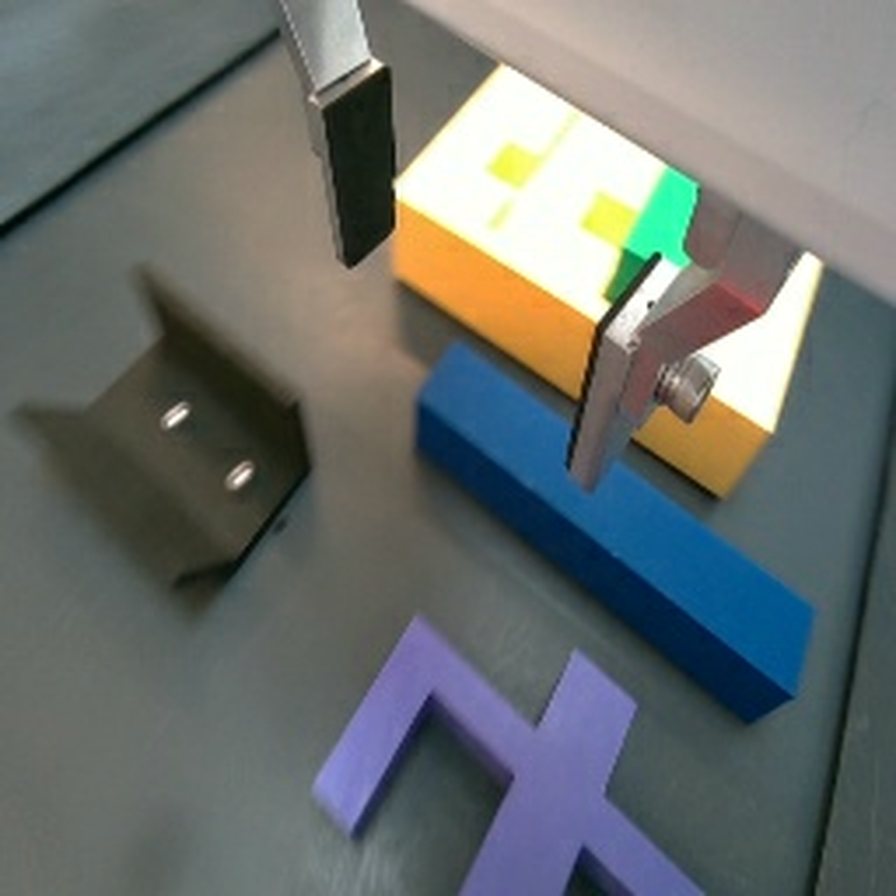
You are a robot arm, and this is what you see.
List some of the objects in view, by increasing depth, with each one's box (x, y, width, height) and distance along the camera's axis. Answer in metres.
1. purple plastic shape: [315, 620, 385, 276]; 0.210 m
2. blue rectangular block: [416, 346, 400, 375]; 0.238 m
3. black metal bracket: [21, 270, 291, 314]; 0.298 m
4. yellow box: [392, 66, 430, 431]; 0.323 m

